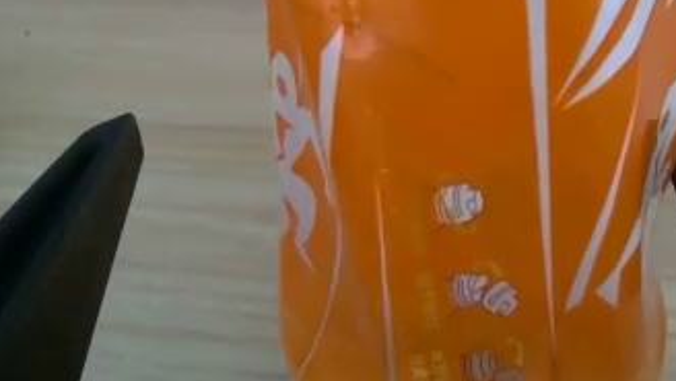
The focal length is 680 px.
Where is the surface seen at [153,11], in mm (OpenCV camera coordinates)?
(-84, -82, 308)

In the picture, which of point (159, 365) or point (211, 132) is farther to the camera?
point (211, 132)

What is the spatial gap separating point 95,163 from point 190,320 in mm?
70

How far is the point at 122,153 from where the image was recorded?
0.372 feet

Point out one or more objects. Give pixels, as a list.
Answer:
- orange bottle (495, 118)

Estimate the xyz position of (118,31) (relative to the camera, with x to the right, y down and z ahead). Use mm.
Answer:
(-95, -69, 295)

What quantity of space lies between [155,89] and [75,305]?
171mm

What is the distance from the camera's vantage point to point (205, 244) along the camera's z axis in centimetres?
18.6

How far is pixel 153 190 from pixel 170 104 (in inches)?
1.92

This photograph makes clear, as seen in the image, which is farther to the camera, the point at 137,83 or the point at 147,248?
the point at 137,83

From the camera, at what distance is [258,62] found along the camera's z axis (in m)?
0.264

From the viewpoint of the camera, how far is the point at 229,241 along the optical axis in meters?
0.186

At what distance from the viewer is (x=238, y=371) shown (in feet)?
0.505

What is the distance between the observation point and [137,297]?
0.173m

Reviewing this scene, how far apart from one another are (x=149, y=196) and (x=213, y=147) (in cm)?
2.8

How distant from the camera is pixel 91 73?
26.6 cm

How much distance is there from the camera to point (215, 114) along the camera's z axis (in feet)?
0.777
